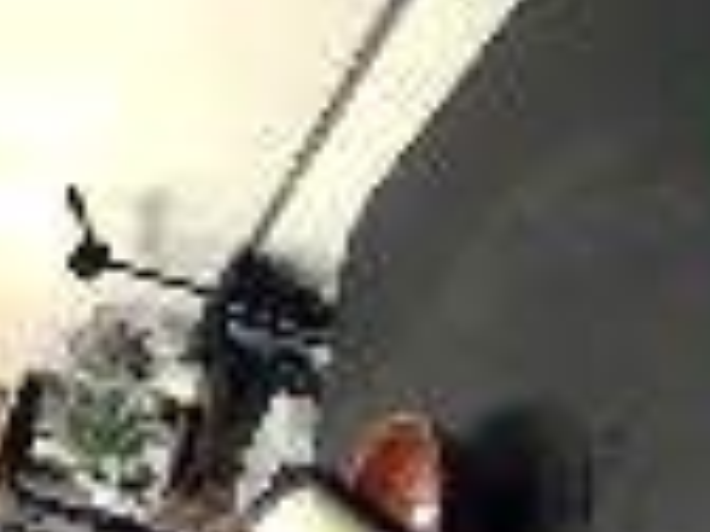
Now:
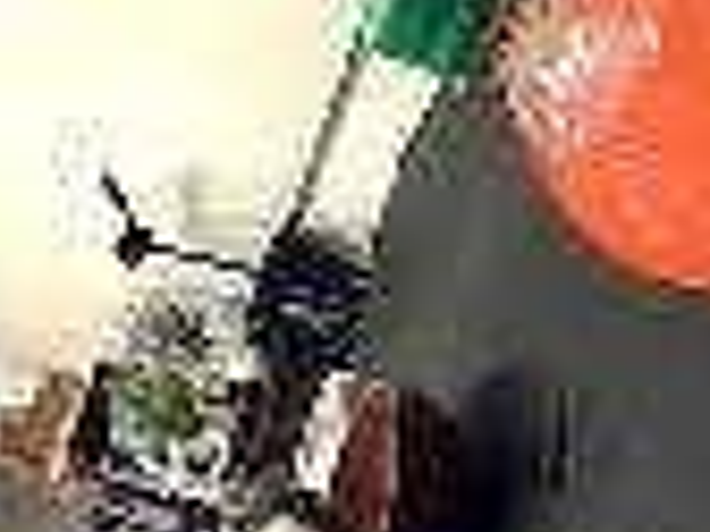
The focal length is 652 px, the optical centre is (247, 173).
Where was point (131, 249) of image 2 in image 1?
[85, 262]
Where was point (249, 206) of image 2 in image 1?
[207, 228]
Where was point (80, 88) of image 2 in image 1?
[52, 97]
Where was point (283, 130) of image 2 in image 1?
[254, 154]
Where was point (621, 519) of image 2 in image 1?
out of view
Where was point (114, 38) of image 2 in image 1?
[96, 50]
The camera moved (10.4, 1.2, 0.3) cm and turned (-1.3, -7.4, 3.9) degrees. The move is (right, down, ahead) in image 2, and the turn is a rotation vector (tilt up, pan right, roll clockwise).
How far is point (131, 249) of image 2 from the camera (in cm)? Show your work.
Match in image 1: (85, 262)
Lens distortion: small
With the camera's turn undone = (85, 262) rotated by (1.3, 7.4, -3.9) degrees = (178, 253)
Shift in x = 178 - 131 = 47 px
Pixels from centre = 178 - 247 = -69 px
Depth = (focal length * move right - pixels from centre * move ahead) / shift = (652 * 10.4 - (-69) * 0.3) / 47 = (6780.8 - (-20.7)) / 47 = 6801.5 / 47 = 144.7 cm
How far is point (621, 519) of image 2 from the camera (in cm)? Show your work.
Match in image 1: out of view, so can't triangulate
Depth: about 28.5 cm
